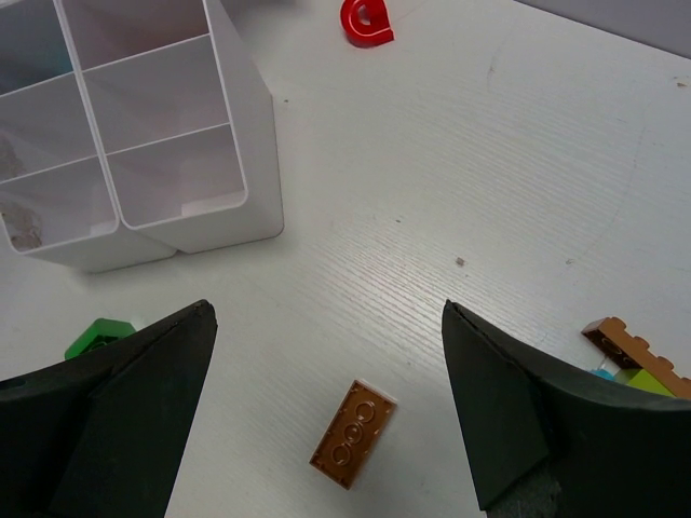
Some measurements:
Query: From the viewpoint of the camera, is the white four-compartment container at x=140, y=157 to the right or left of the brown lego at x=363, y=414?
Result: left
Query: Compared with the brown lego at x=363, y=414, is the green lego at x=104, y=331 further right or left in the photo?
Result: left
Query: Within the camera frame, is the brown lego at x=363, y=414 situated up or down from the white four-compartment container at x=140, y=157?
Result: down
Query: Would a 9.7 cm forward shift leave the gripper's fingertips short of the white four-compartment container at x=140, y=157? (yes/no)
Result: Yes
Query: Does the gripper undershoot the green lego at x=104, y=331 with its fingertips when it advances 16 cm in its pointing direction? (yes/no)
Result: No
